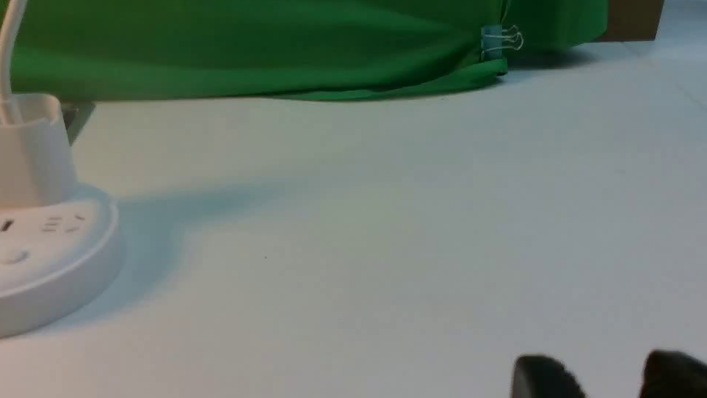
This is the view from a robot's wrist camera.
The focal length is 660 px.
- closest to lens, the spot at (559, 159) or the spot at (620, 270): The spot at (620, 270)
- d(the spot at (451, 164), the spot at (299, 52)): 20 cm
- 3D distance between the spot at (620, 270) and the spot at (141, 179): 34 cm
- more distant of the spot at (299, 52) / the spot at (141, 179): The spot at (299, 52)
